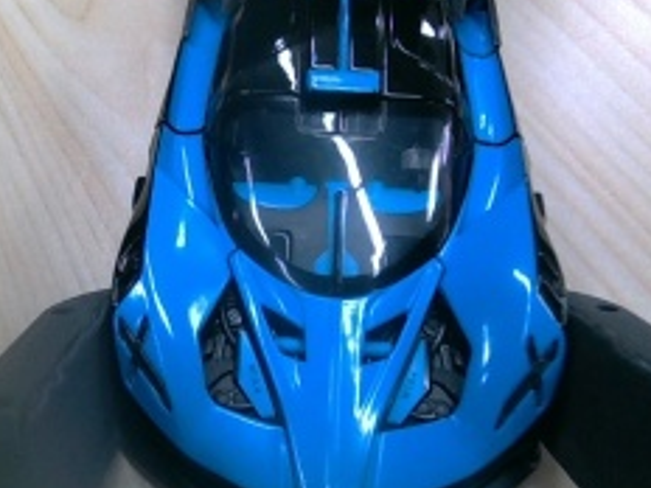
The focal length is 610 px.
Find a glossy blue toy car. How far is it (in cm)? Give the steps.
Pixel: (340, 290)
Endpoints: (122, 251), (551, 251)
Apparent span = 551 - 122 = 429 px
Actual span ≈ 5.7 cm
Distance from the camera = focal length * actual span / apparent span = 610 * 5.7 / 429 = 8.1 cm
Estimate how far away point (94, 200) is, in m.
0.127
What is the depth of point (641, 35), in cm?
15.3
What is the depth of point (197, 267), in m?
0.079
